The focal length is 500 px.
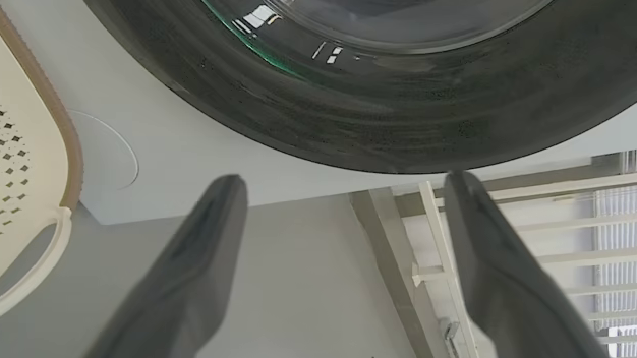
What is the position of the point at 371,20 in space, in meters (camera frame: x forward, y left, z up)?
(0.405, -0.045, 0.133)

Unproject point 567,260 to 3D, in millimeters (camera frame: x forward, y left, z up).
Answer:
(1667, -858, -284)

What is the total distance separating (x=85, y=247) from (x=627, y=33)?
23.21 inches

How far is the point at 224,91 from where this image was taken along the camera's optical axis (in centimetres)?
40.0

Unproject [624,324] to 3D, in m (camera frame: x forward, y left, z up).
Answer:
(1.852, -1.178, -0.566)

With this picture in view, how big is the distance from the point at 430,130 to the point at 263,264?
0.71m

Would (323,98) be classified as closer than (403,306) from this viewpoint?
Yes

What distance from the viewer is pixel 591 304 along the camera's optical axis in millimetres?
1786

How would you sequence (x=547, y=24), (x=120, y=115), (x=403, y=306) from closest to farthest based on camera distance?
(x=547, y=24)
(x=120, y=115)
(x=403, y=306)

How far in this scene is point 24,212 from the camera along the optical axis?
449mm

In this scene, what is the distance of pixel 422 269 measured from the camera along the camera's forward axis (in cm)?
183.8

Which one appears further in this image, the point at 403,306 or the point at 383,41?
the point at 403,306

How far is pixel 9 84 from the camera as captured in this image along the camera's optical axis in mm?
432

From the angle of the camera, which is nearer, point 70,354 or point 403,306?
point 70,354

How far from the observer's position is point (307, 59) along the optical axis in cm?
39.9

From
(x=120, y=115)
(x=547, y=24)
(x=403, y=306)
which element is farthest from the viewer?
(x=403, y=306)

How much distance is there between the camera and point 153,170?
52.4 cm

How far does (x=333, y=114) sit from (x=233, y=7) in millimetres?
114

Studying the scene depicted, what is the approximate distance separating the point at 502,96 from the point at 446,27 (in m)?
0.07

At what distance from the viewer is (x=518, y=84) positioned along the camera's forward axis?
367 millimetres

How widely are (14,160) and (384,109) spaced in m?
0.33

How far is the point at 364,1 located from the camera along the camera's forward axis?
41.3 centimetres

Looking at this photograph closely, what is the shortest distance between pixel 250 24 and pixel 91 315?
0.41 meters
